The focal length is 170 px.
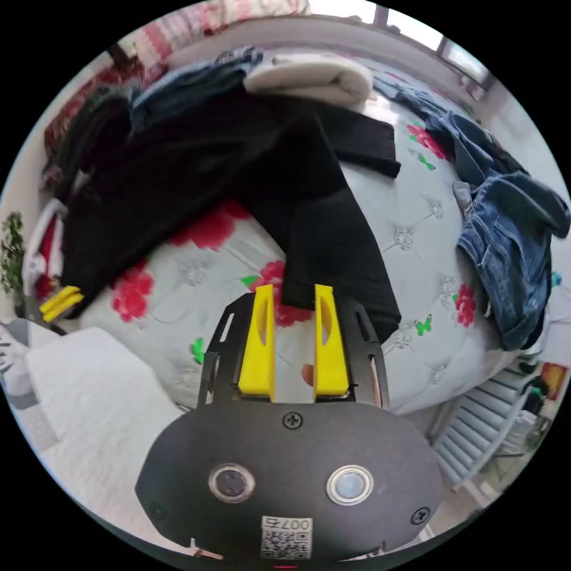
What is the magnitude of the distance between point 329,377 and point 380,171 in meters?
0.300

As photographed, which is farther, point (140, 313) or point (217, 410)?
point (140, 313)

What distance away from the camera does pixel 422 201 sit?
0.203m

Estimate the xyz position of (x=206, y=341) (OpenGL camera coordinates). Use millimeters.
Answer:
(-102, -65, -196)

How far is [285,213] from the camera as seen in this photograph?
196 millimetres

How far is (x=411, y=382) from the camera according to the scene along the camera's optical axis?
18.8 cm

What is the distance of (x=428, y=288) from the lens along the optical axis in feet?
0.642

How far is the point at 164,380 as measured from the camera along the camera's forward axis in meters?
0.189

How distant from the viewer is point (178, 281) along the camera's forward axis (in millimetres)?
200

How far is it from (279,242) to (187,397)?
9.95 inches

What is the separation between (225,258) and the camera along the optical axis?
202 mm

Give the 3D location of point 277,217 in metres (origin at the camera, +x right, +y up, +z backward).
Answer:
(-0.009, 0.091, -0.197)

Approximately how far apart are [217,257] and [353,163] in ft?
0.832

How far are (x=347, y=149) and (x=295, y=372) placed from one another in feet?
1.093

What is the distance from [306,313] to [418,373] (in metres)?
0.204

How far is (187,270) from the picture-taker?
0.201 meters

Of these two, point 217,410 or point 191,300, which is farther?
point 191,300

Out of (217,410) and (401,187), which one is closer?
(217,410)

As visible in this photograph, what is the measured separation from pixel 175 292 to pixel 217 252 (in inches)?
3.16

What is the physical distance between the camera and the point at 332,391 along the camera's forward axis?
5.7 centimetres

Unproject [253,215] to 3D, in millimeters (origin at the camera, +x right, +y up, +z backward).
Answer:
(-42, 99, -203)
